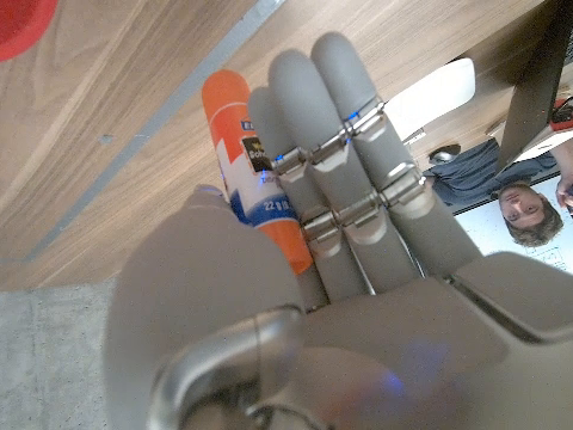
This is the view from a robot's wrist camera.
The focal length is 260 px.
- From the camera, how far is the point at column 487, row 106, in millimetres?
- 718 mm
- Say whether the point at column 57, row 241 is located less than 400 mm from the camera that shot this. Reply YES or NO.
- NO
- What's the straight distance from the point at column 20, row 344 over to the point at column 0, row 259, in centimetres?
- 26.6 cm
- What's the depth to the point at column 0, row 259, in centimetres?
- 49.3 cm
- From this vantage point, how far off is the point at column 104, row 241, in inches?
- 22.6 in
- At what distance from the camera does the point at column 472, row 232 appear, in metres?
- 1.618 m
